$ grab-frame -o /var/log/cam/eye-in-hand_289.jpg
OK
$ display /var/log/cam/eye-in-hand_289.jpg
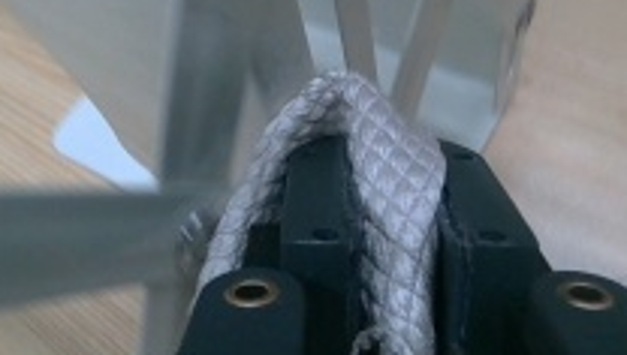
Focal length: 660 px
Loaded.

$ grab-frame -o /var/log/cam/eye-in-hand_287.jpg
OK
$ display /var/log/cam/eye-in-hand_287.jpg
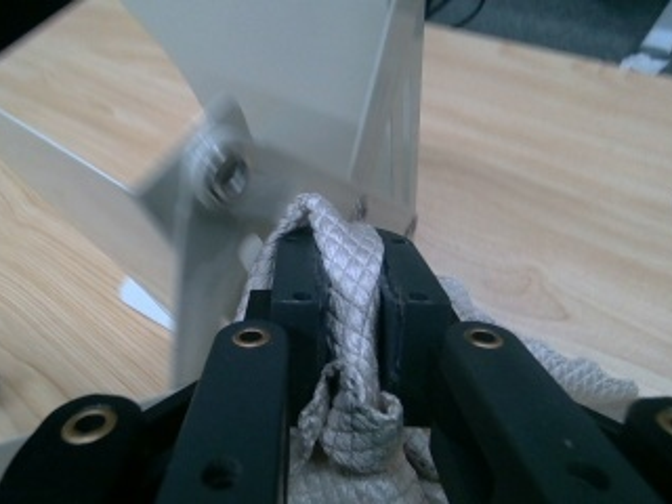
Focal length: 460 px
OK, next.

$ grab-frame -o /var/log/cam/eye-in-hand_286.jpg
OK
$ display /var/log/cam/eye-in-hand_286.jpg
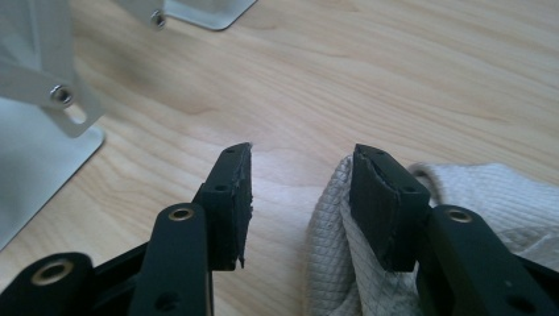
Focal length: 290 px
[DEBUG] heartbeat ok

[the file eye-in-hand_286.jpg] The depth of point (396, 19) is 24 centimeters.
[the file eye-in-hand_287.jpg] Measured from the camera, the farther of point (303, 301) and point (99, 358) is point (99, 358).
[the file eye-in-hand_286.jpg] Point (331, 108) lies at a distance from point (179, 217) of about 14 centimeters.
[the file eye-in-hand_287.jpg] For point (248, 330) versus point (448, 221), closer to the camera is point (248, 330).
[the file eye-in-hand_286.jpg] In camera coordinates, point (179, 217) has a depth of 7 centimeters.
